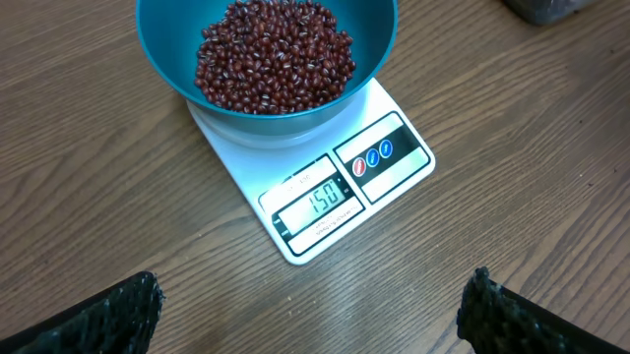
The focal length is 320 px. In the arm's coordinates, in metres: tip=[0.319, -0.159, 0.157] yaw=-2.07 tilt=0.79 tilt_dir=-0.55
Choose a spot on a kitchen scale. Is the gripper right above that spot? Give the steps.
Kitchen scale: at (395, 172)
Going straight down, the gripper lands at: (303, 289)
Offset right in the image ≈ 0.075 m
Offset up in the image ≈ 0.093 m
Image right, in the arm's axes = (cos(yaw), sin(yaw)) = (cos(-2.07), sin(-2.07)) = (-0.479, -0.878)
Image up, in the arm's axes = (-sin(yaw), cos(yaw)) = (0.878, -0.479)
Move = offset right * image right + offset up * image up = 0.075 * (-0.479, -0.878) + 0.093 * (0.878, -0.479) = (0.046, -0.110) m
Target = tip + move = (0.319, -0.159) + (0.046, -0.110) = (0.365, -0.269) m
Length of the move = sqrt(0.046^2 + (-0.110)^2) = 0.119 m
Lined up (within 0.02 m)? 0.119 >= 0.02, so no
